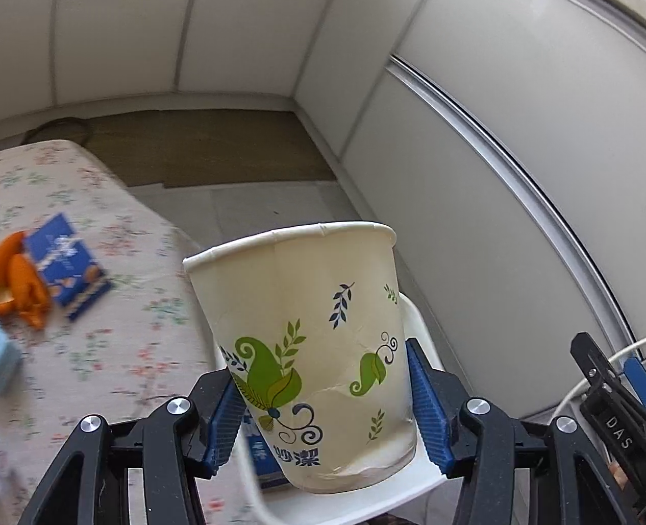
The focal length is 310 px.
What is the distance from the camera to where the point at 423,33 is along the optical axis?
48.4 centimetres

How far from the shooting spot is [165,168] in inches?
27.73

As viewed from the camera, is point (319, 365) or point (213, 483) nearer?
point (319, 365)

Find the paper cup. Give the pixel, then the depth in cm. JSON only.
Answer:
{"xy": [311, 359], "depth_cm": 7.5}

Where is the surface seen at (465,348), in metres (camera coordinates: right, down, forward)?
(0.265, 0.158, 0.528)

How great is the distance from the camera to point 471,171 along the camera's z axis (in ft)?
1.545

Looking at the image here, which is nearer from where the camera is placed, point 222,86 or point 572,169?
point 572,169

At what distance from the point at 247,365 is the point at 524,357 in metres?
0.499

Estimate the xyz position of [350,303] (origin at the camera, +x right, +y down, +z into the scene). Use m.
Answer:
(0.007, 0.010, 0.080)

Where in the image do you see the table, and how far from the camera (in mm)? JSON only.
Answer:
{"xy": [91, 343], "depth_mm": 209}

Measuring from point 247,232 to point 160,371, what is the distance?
48.4 cm

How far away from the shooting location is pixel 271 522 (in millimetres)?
173

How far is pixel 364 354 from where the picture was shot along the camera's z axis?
80 mm

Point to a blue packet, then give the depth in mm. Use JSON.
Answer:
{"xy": [66, 264], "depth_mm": 216}

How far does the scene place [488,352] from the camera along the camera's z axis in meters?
0.483

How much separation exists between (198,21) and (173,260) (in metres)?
0.764

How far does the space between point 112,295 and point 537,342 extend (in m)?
0.555

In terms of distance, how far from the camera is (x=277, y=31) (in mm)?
750

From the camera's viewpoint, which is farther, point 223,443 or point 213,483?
point 213,483

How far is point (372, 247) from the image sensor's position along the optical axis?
90 millimetres
